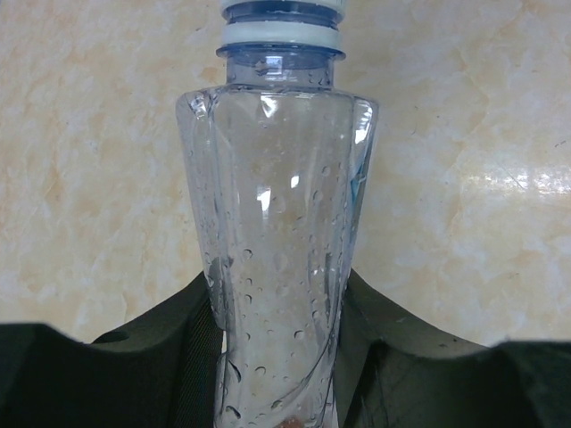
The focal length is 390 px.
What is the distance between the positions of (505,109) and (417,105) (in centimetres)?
5.2

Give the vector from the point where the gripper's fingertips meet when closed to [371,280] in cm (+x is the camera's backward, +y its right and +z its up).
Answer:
(-9.6, 5.7, -2.3)

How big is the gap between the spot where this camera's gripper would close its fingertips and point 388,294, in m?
0.115

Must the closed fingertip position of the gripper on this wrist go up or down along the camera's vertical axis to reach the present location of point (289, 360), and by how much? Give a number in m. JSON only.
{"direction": "down", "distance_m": 0.017}

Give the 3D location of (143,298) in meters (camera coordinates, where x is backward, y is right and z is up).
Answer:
(-0.314, -0.117, -0.069)

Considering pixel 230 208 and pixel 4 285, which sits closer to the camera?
pixel 230 208

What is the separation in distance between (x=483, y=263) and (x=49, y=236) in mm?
386

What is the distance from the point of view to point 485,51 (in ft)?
0.828

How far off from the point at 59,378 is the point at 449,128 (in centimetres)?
26.0

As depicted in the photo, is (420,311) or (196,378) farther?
(420,311)

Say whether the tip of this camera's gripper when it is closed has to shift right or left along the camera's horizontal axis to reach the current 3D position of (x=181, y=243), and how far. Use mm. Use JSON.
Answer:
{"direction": "left", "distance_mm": 82}

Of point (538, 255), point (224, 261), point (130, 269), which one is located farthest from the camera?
point (130, 269)

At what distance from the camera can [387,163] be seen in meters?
0.260

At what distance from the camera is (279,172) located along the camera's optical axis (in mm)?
83

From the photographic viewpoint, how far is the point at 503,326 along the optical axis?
21.1 centimetres

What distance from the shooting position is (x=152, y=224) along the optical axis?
13.01 inches

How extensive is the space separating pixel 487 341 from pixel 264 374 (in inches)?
6.58

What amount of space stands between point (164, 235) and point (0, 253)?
226 mm

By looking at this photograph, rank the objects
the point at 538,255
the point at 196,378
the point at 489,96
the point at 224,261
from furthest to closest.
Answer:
the point at 489,96 > the point at 538,255 > the point at 224,261 > the point at 196,378

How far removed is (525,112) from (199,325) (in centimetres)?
23.8

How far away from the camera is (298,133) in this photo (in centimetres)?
8.1

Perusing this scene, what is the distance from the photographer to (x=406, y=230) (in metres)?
0.244

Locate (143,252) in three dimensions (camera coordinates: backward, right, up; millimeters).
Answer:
(-326, -122, -33)

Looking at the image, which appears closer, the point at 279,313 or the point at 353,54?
the point at 279,313

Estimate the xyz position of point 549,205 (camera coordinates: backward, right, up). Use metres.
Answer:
(-0.216, 0.147, 0.005)

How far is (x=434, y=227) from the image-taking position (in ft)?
0.780

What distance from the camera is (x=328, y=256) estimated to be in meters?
0.095
